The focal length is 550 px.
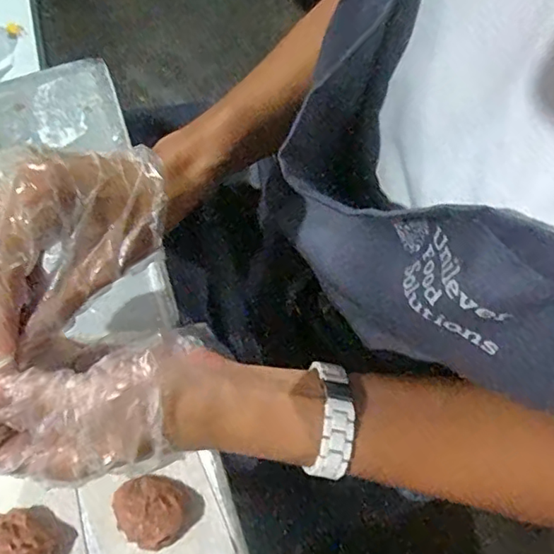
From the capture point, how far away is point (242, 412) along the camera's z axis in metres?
0.256

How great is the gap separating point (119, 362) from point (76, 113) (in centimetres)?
23.9

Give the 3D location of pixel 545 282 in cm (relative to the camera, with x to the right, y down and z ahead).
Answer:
(8.9, 0.1, 19.6)

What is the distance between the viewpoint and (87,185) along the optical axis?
0.231 metres

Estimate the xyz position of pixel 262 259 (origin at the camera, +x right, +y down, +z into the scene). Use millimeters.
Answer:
(-12, -13, 374)

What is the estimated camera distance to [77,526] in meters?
0.319

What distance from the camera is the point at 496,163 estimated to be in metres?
0.214

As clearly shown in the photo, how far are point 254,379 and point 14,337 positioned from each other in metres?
0.114

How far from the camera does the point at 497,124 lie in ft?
0.694

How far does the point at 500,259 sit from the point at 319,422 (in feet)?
0.373

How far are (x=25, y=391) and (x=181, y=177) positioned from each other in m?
0.121

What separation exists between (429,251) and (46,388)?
0.579 feet

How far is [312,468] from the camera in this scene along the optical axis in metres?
0.271

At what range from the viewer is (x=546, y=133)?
194 mm

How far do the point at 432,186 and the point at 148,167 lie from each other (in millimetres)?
130

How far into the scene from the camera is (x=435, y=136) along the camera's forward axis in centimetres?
24.1

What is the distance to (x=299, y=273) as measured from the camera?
0.380m

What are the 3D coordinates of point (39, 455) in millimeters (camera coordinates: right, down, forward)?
(-107, 79, 240)
